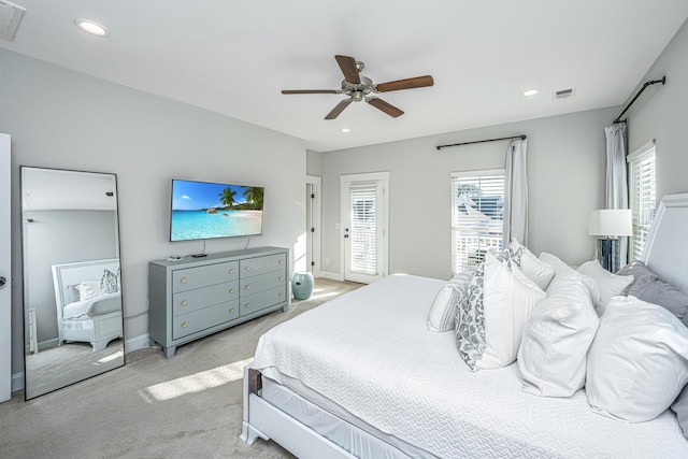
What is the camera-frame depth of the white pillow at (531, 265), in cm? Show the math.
Opposite edges: (508, 246), (552, 278)
Actual size across the view ≈ 36.4 cm
Apparent size = sqrt((552 - 508)^2 + (278 - 246)^2) = 54 px
Focal length ≈ 290 px
Depth = focal length * actual size / apparent size = 290 * 36.4 / 54 = 195.5 cm
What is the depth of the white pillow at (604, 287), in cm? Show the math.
Opposite edges: (596, 309), (632, 276)
Actual size across the view ≈ 26.8 cm
Apparent size = sqrt((632 - 596)^2 + (309 - 276)^2) = 49 px
Depth = focal length * actual size / apparent size = 290 * 26.8 / 49 = 158.6 cm
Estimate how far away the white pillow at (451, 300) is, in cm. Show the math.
Opposite edges: (463, 271), (441, 332)
Actual size across the view ≈ 38.5 cm
Apparent size = sqrt((463 - 441)^2 + (332 - 271)^2) = 65 px
Depth = focal length * actual size / apparent size = 290 * 38.5 / 65 = 171.8 cm
